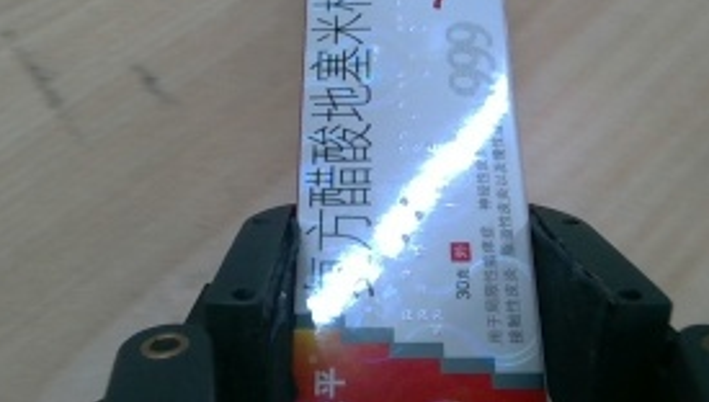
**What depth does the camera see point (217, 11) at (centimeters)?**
That's 14.1 cm.

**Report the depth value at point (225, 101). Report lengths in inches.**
I'd estimate 5.2 in.

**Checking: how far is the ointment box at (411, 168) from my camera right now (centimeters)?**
Its depth is about 9.4 cm.

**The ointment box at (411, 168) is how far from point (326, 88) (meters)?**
About 0.022 m.

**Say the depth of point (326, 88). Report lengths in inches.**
I'd say 4.0 in.

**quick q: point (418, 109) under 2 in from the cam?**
No.

